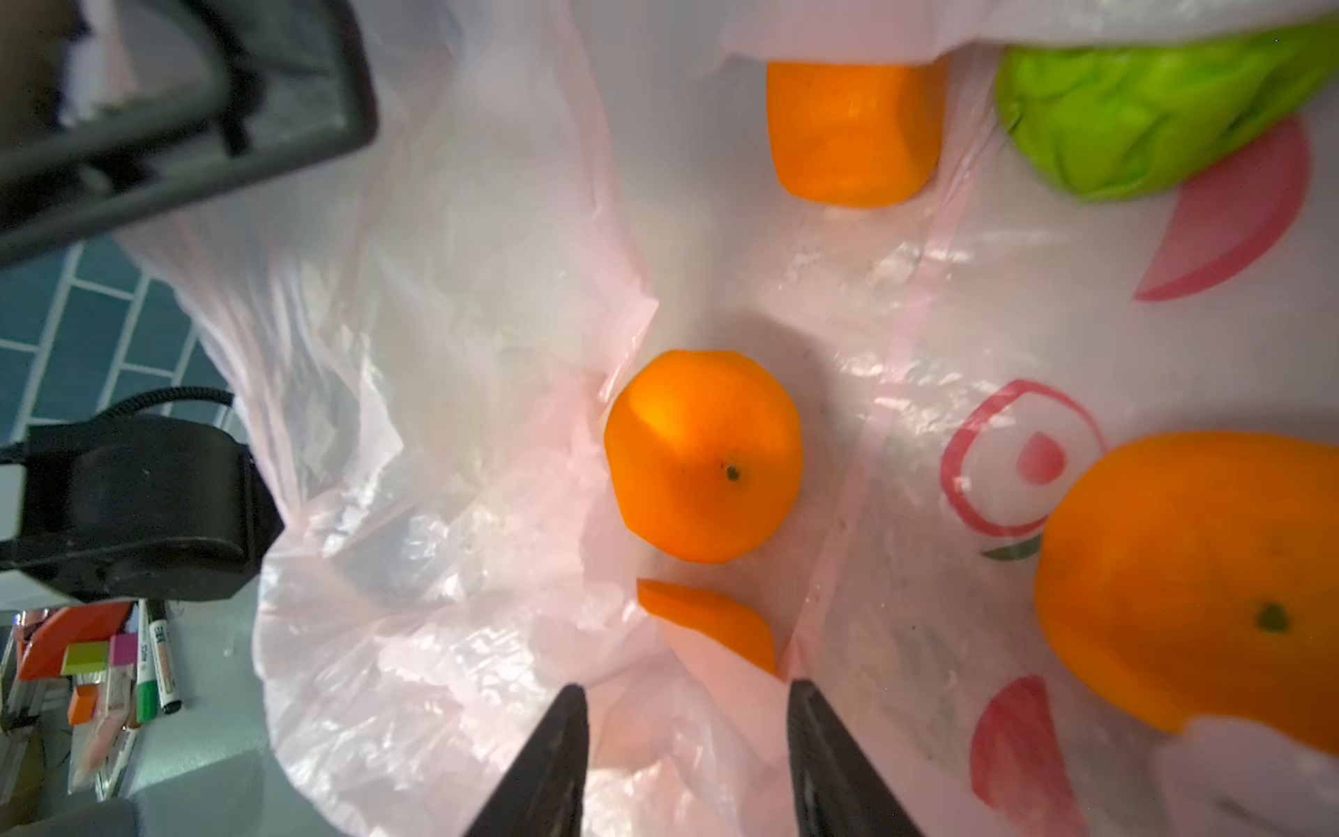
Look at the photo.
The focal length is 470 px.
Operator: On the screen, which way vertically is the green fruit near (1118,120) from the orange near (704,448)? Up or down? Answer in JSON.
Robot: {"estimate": "up"}
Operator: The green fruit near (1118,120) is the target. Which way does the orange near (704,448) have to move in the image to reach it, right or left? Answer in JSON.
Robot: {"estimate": "right"}
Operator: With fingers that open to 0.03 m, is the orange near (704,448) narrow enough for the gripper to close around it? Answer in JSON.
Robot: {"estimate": false}
